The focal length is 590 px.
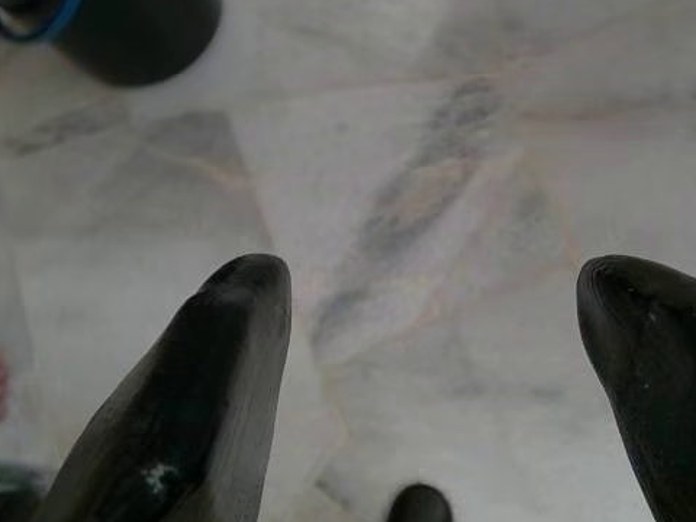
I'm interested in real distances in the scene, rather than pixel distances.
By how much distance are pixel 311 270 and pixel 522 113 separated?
0.322 meters

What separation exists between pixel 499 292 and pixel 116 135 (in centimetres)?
54.9

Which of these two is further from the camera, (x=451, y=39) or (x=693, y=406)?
(x=451, y=39)

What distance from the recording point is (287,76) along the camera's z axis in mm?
772

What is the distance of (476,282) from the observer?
677 millimetres

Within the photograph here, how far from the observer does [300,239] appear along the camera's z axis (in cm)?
71.5

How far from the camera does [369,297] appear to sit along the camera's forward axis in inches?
27.09

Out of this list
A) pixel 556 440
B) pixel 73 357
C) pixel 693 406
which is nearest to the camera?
pixel 693 406

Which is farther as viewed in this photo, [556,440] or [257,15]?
[257,15]

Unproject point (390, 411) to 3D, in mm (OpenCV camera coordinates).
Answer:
(47, 166, 658)

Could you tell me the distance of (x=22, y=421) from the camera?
72.0cm

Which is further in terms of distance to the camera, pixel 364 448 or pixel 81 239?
pixel 81 239

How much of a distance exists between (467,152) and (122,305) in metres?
0.465

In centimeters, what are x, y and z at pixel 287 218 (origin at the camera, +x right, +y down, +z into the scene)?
(-7.4, -5.2, 72.4)

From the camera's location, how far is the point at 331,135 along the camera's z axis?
0.740 meters

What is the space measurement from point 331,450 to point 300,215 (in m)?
0.274

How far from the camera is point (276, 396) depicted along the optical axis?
96mm

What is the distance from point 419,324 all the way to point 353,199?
170 millimetres

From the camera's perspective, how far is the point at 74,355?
2.391 ft

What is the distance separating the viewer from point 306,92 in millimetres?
761

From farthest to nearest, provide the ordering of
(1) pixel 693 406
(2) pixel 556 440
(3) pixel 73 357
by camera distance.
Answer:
1. (3) pixel 73 357
2. (2) pixel 556 440
3. (1) pixel 693 406

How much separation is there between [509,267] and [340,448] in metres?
0.278

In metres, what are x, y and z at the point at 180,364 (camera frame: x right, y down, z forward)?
(-0.018, 0.011, 0.063)
